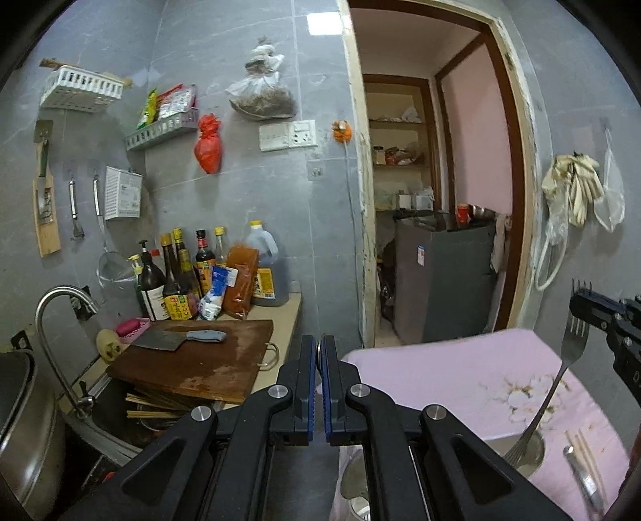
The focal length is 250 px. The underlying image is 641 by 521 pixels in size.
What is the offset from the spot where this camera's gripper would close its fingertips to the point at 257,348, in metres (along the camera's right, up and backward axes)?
(-0.122, -0.108, -0.356)

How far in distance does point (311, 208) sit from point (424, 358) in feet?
1.696

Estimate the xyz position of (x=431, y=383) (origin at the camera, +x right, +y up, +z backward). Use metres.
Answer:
(0.206, -0.187, -0.383)

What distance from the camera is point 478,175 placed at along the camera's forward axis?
1244 mm

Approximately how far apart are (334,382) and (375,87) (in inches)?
90.18

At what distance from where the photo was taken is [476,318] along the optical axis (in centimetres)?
123.9

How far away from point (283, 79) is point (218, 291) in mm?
680

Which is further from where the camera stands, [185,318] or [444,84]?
[444,84]

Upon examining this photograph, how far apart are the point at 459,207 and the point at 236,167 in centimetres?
116.7

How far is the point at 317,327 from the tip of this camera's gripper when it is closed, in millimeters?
737

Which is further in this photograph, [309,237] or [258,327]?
[309,237]

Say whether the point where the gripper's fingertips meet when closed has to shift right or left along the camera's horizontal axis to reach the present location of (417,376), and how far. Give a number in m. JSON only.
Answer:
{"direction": "right", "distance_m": 0.185}

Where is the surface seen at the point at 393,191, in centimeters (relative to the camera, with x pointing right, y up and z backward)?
(65.4, 75.3, -195.5)

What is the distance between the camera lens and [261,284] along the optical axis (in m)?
0.703

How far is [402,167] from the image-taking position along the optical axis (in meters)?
1.877

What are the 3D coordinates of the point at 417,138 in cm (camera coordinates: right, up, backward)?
(88.2, 123.7, -178.8)

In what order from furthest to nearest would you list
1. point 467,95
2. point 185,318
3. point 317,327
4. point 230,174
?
point 467,95, point 317,327, point 230,174, point 185,318

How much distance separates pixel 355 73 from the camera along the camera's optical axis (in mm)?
570

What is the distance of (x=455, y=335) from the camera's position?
1.275 m

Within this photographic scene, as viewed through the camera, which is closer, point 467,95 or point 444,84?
point 467,95

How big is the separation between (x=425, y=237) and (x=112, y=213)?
50.86 inches

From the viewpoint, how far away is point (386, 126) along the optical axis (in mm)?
1750

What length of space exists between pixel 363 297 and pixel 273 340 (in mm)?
378

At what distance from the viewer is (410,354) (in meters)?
0.456

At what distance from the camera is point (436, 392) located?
36.2cm

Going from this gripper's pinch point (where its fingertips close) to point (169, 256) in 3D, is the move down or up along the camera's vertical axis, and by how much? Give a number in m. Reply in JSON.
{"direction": "up", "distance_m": 0.099}

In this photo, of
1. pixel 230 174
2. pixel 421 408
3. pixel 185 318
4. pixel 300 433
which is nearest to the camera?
pixel 300 433
